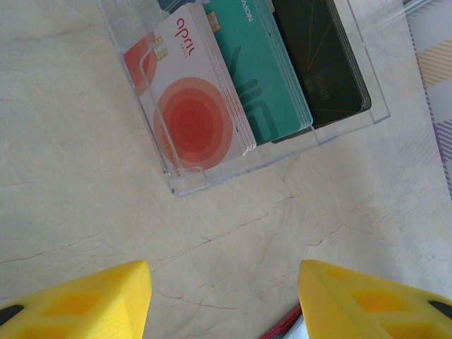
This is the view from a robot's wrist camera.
For the gripper to move toward the card holder located at (131, 19), is the correct image-space direction up or down?
Up

Quick check: is the end effector to the left of the teal card located at (265, 82)?
Yes

To reach the card holder located at (131, 19), which vertical direction in the picture must the teal card located at (265, 82) travel?
Up

Does the card holder located at (131, 19) have to shift right or left so it's in the horizontal middle of the photo?
Right

